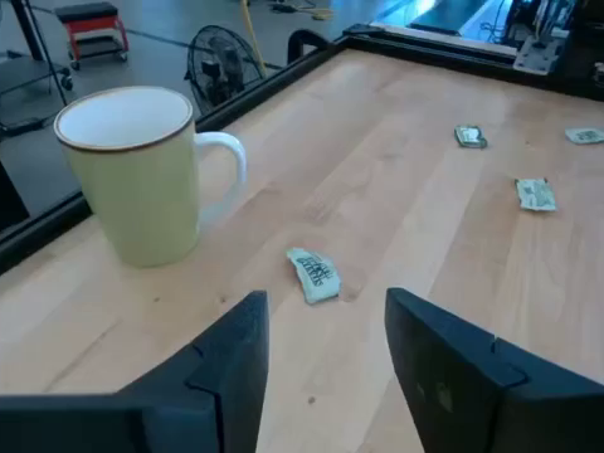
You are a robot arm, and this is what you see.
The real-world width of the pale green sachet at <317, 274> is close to thirty-one millimetres.
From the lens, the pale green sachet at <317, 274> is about three hundred twenty-three millimetres away.
